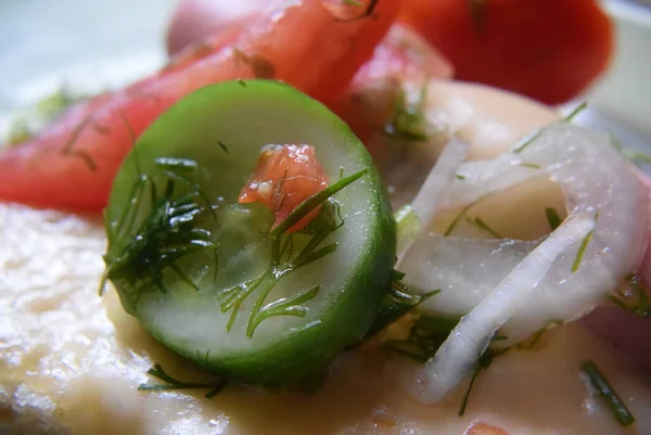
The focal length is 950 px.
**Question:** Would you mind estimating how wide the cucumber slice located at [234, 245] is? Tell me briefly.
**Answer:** The cucumber slice located at [234, 245] is roughly 3.5 cm across.

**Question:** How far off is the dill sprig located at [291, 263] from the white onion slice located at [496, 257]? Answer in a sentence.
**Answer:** Measured point to point, the white onion slice located at [496, 257] and the dill sprig located at [291, 263] are 2.7 cm apart.

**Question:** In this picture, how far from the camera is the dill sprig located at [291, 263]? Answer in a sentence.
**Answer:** Measured from the camera, the dill sprig located at [291, 263] is 10.5 cm away.

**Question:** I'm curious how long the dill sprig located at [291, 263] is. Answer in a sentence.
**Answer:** Tip to tip, the dill sprig located at [291, 263] measures about 2.3 cm.

